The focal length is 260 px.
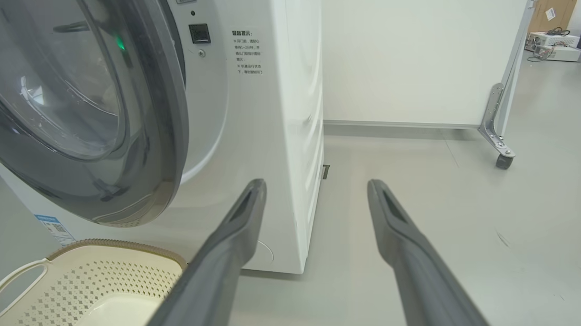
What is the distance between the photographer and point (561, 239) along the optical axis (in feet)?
1.787

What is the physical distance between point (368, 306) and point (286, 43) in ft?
1.554

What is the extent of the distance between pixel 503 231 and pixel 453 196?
0.157m

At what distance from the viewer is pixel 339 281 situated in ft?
1.719

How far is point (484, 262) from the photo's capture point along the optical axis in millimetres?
521

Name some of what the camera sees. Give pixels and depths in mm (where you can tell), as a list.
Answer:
- basket (74, 290): 480 mm
- door (74, 106)
- castor bracket (496, 131): 891 mm
- washing machine (281, 106): 329 mm

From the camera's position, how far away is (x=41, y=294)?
0.432 m

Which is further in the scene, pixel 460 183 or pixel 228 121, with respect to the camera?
pixel 460 183

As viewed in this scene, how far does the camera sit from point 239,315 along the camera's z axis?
0.481 m

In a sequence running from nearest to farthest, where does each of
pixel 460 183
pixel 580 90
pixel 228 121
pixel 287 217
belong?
pixel 228 121
pixel 287 217
pixel 460 183
pixel 580 90

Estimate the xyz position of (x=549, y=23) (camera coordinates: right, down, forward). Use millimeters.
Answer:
(2528, -1376, 2357)

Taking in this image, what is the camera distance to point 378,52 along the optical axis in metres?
0.865

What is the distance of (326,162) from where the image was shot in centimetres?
92.6

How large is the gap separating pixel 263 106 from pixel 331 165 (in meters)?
0.607

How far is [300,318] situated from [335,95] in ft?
2.480

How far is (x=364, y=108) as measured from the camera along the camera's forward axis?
967 mm

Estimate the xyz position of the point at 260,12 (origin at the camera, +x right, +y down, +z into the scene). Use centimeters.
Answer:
(-3.0, -15.5, 27.9)

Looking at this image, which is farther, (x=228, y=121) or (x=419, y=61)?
(x=419, y=61)
